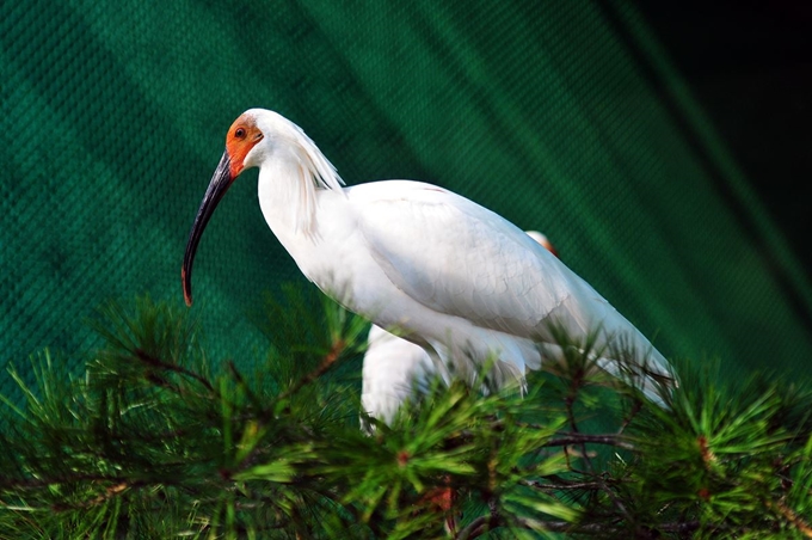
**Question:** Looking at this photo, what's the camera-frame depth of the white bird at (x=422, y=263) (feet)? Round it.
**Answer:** 6 ft

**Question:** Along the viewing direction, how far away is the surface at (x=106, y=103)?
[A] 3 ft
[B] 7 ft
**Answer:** [B] 7 ft

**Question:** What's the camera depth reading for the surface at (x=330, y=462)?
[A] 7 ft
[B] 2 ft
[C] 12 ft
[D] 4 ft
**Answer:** [D] 4 ft

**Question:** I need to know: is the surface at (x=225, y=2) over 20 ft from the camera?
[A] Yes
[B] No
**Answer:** [B] No

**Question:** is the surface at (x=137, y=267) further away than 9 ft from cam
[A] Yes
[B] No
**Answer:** [B] No

